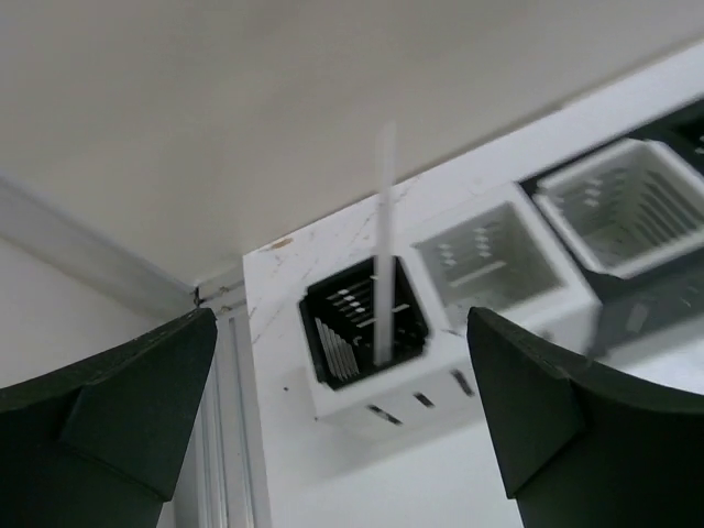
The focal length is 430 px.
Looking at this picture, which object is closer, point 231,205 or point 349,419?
point 349,419

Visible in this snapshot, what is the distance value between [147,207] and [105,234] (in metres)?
0.066

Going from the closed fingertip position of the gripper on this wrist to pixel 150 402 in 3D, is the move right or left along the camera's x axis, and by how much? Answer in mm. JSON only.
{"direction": "left", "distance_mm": 44}

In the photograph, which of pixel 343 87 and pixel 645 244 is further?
pixel 343 87

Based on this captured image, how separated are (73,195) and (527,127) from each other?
487 mm

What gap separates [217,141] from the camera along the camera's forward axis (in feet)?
1.351

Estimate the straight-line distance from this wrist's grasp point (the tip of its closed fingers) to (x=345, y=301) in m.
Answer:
0.201

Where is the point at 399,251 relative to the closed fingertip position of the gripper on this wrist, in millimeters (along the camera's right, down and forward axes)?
(38, -30, 163)

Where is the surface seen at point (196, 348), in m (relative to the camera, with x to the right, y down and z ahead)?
(-0.049, 0.024, 0.133)

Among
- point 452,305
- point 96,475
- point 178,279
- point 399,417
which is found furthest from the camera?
point 178,279

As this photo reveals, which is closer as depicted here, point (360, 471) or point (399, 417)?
point (399, 417)

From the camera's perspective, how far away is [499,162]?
18.87 inches

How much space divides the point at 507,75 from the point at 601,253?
0.205 m

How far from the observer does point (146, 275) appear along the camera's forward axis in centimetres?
55.6

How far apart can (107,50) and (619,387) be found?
39.1cm

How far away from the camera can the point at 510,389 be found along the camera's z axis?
0.109m

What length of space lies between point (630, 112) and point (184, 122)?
0.451 metres

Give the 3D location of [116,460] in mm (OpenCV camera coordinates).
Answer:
(-50, 40, 89)

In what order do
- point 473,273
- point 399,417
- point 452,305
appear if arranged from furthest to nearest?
point 452,305 > point 473,273 > point 399,417

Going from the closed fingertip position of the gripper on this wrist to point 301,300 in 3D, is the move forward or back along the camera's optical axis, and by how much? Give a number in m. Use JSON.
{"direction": "forward", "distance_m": 0.177}

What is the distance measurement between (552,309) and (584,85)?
1.121 ft

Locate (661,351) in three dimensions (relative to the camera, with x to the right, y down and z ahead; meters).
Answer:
(0.242, 0.064, 0.336)

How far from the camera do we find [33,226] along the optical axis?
441mm

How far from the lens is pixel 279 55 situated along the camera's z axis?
1.185 ft

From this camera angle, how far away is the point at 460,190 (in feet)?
1.573

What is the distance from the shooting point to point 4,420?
0.201 ft

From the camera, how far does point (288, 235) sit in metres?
0.541
